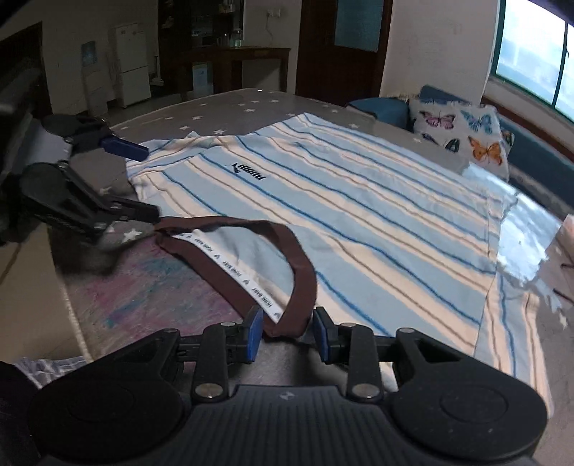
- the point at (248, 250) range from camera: 231 millimetres
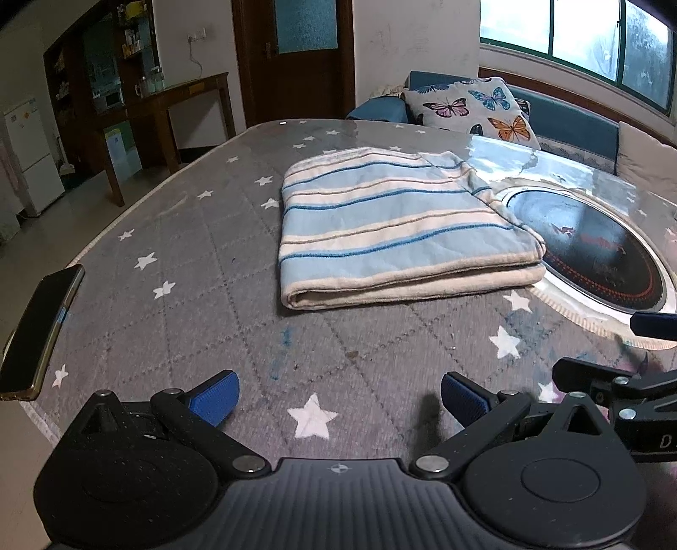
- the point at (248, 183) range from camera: 368 millimetres
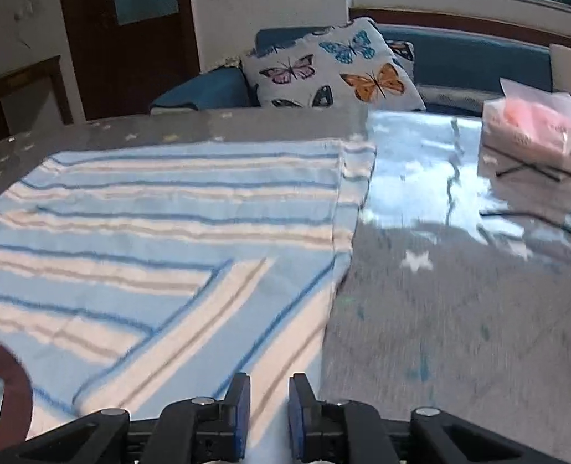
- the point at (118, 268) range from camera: 285 millimetres
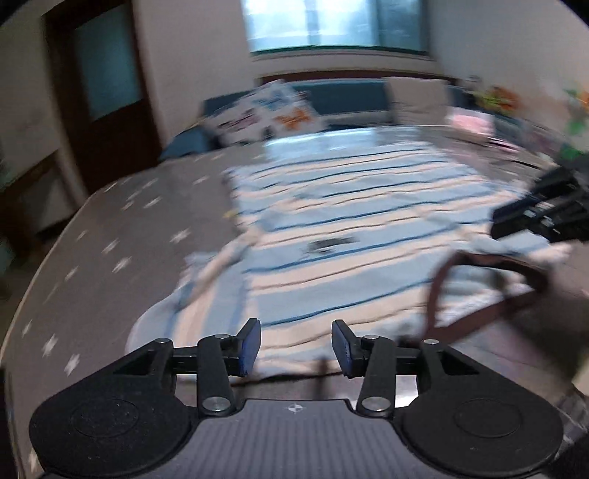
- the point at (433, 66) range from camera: 2175 millimetres
